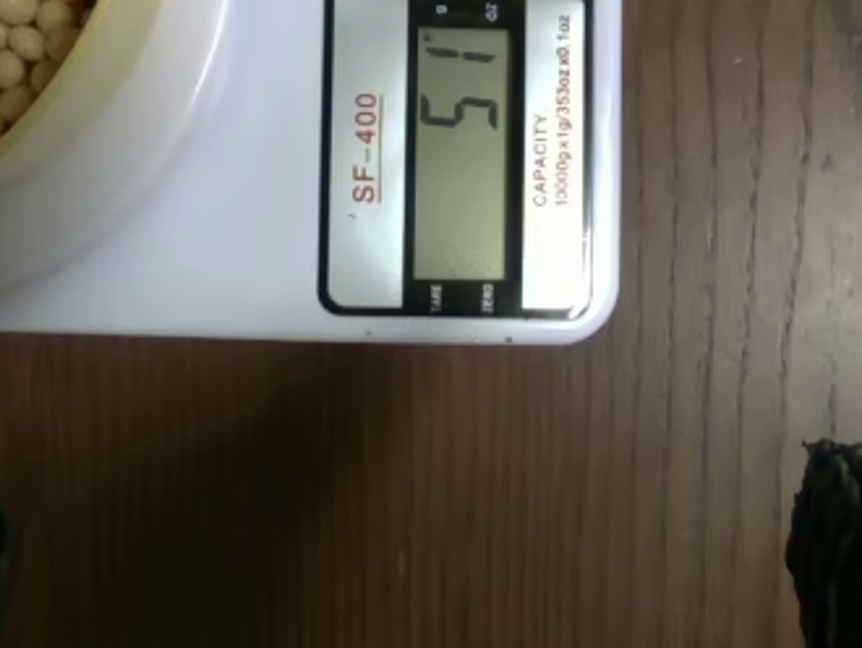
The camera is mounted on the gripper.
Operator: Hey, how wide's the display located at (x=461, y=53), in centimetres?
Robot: 1.8 centimetres
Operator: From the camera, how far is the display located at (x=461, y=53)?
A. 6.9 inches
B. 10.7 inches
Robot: A
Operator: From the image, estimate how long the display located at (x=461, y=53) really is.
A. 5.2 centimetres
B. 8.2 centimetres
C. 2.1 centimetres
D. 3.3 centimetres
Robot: A
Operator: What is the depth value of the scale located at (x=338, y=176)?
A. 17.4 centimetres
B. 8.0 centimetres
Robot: A
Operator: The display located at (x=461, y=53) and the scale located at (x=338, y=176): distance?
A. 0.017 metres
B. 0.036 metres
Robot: B
